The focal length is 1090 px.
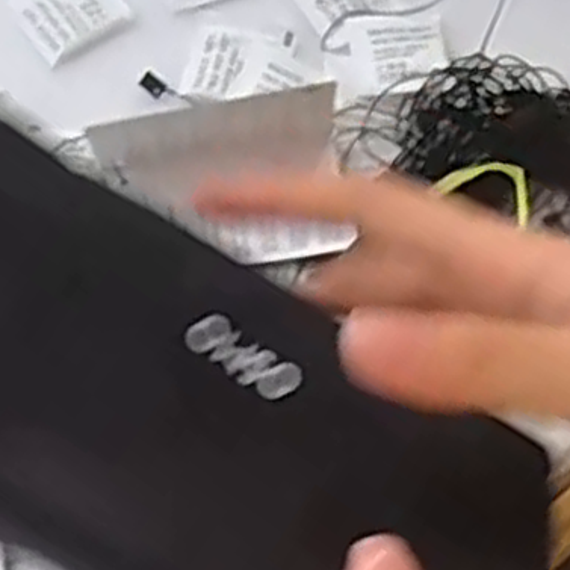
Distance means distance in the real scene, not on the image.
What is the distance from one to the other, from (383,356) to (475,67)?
0.773 feet

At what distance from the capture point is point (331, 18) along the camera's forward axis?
448 millimetres

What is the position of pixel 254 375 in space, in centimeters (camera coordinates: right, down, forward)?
(-0.7, 2.0, 24.4)

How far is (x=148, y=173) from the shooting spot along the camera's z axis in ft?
1.36

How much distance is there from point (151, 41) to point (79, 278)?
0.747ft

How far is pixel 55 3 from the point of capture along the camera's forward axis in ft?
1.48

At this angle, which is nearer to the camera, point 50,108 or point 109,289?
point 109,289

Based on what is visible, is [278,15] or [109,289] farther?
[278,15]

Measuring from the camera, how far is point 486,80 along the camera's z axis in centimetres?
41.8

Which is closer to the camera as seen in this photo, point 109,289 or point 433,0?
point 109,289

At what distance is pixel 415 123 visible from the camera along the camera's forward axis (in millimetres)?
420

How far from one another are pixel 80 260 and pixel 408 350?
0.247 ft

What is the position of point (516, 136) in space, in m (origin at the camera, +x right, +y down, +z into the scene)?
(0.089, -0.057, 0.419)

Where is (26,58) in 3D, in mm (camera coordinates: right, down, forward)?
(-105, -92, 443)

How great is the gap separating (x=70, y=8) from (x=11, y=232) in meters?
0.24

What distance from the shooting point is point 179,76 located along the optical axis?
44.0 centimetres

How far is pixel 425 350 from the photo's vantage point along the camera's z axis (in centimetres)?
22.3

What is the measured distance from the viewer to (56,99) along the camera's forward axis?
1.433 feet

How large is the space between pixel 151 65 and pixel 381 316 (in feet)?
0.81

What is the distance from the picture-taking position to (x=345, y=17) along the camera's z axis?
44.8 centimetres
